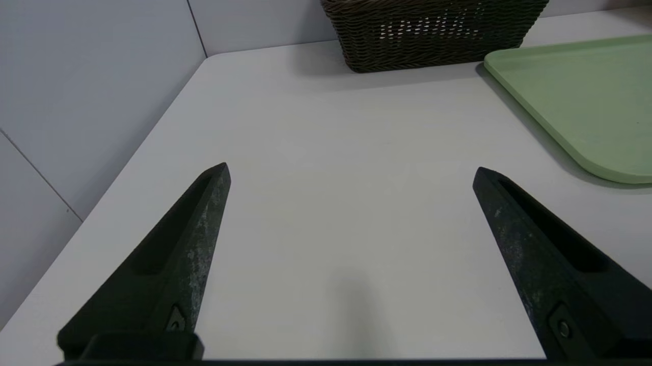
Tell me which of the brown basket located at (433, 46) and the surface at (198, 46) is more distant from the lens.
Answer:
The surface at (198, 46).
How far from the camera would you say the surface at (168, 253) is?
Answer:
8.0 cm.
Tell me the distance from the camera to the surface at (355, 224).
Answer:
24.9 cm.
